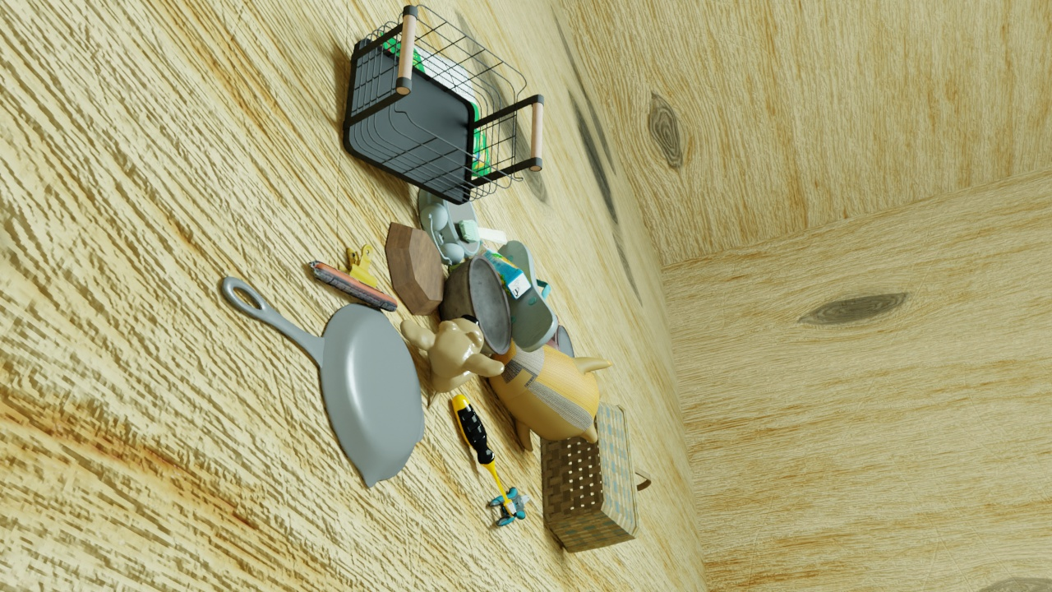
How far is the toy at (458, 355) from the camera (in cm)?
93.8
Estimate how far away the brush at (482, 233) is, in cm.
116.8
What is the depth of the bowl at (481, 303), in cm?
107.3
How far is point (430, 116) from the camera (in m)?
0.888
